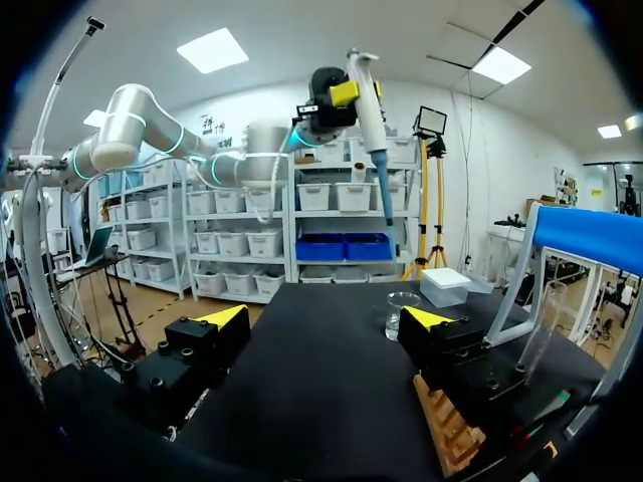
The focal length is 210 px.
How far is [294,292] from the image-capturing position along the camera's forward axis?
0.619 m

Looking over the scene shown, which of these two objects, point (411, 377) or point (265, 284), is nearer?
point (411, 377)

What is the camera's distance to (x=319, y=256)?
5.895 ft

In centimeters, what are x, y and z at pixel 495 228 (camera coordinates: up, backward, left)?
(6.4, -177.0, -185.6)

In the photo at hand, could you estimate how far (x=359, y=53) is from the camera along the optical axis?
0.587 ft

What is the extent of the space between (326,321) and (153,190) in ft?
10.160

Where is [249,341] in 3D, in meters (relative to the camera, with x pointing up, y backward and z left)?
(-0.212, -0.361, 0.150)

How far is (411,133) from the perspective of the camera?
2138 mm

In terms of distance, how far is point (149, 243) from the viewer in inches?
87.39

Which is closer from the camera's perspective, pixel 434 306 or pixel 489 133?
pixel 434 306

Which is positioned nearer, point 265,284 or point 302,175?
point 265,284

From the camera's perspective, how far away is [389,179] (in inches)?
62.72

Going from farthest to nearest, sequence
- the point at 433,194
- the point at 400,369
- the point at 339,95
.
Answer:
1. the point at 433,194
2. the point at 400,369
3. the point at 339,95

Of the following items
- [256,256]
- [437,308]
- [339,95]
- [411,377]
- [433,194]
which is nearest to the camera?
[339,95]

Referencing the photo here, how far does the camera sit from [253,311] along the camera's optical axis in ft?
6.204

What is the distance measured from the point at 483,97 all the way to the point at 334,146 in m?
2.488

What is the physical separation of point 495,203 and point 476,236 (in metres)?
0.567

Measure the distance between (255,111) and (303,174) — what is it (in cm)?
107.6

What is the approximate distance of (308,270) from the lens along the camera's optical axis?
6.928ft

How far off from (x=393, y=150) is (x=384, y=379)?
1.790 meters

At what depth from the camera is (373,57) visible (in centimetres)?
17.5

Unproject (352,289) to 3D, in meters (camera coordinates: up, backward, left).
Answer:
(-0.169, -0.629, -0.080)

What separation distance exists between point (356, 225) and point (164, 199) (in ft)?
7.343
